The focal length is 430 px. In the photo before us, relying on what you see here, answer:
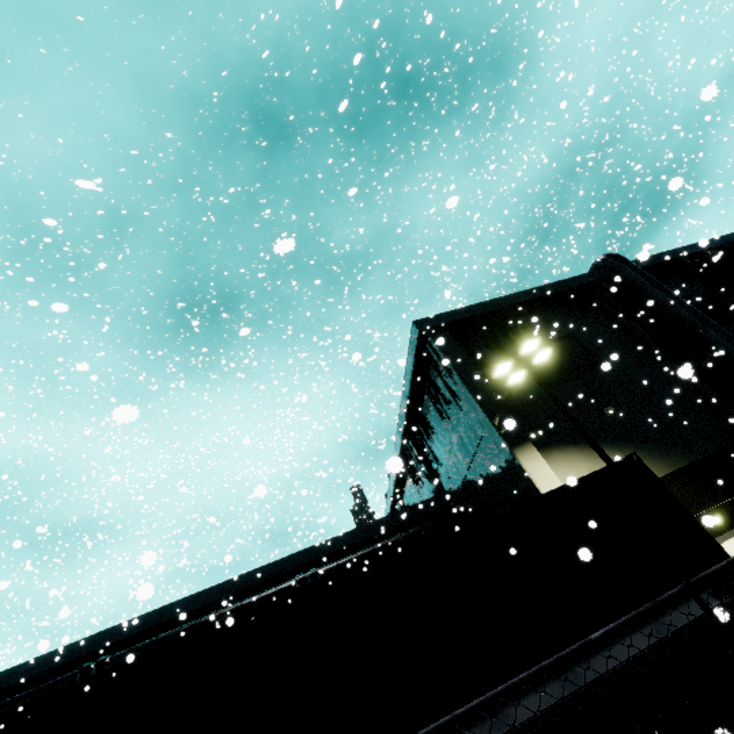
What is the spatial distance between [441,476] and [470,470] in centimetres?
457

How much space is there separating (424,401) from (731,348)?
14894 mm

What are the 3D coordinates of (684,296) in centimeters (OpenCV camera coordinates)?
(1830, -406, 2510)

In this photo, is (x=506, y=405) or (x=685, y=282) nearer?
(x=506, y=405)

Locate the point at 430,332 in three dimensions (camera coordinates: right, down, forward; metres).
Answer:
(3.17, -1.76, 21.76)

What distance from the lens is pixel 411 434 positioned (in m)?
29.1

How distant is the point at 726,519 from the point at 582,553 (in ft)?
53.7

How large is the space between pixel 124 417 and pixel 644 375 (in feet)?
77.9

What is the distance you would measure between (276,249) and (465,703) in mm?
6997

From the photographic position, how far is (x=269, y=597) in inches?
872

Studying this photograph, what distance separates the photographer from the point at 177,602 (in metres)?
22.5

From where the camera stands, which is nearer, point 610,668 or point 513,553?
point 610,668

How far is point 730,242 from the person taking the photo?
27204 millimetres

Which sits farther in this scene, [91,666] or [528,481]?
[91,666]

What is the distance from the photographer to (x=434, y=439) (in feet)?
87.6

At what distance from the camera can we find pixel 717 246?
88.2 ft

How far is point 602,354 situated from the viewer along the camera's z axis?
2200 centimetres

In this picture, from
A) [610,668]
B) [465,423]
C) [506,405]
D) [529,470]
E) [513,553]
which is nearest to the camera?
[610,668]

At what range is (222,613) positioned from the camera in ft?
71.2

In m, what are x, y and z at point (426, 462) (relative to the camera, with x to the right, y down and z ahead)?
(3.81, 6.12, 28.41)

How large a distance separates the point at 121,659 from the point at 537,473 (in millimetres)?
20179

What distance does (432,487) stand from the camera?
27840mm

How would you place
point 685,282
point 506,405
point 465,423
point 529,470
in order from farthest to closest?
point 685,282 > point 465,423 > point 506,405 > point 529,470
